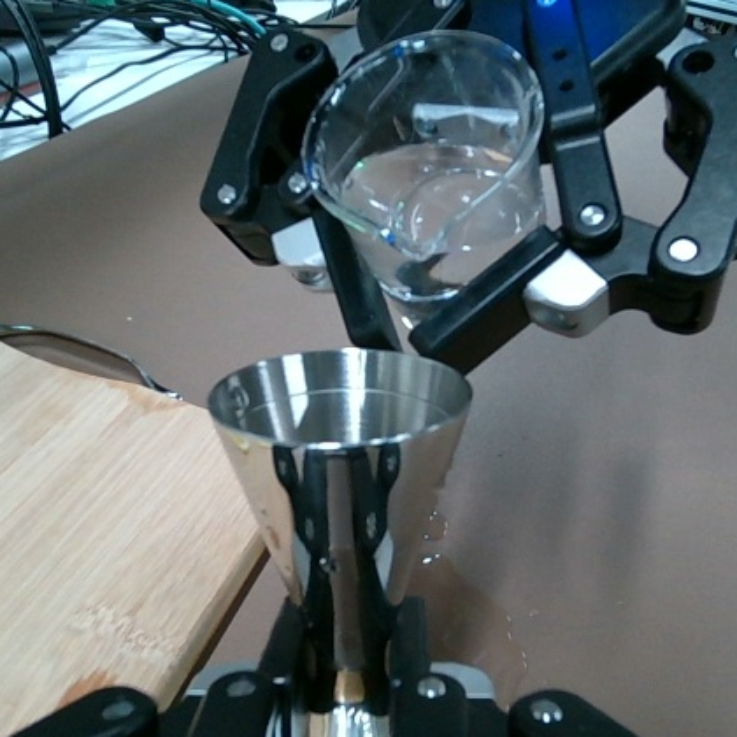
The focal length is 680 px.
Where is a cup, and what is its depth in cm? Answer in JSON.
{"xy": [422, 135], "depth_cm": 16.0}
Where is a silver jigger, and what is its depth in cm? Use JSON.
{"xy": [360, 511], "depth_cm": 10.8}
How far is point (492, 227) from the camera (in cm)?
15.0
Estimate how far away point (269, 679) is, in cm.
12.1
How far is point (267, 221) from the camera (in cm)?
18.6
